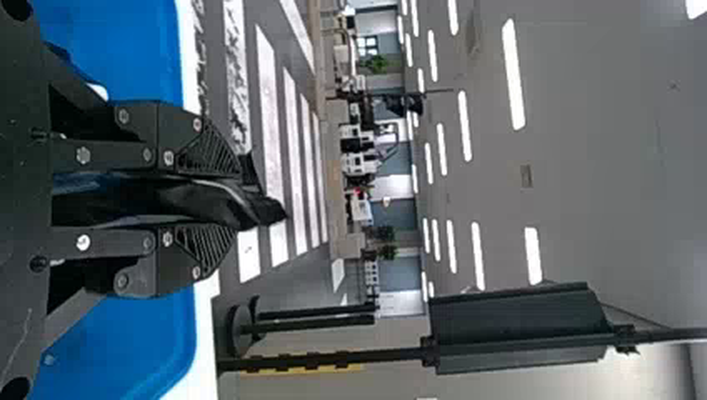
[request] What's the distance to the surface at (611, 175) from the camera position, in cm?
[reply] 258 centimetres
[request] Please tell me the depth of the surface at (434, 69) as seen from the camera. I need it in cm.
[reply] 834 centimetres
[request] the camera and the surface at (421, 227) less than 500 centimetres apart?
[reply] No
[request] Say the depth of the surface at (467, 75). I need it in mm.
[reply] 5845 millimetres
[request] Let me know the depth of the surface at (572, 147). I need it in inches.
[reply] 120 inches
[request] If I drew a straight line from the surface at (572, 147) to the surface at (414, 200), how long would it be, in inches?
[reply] 321 inches
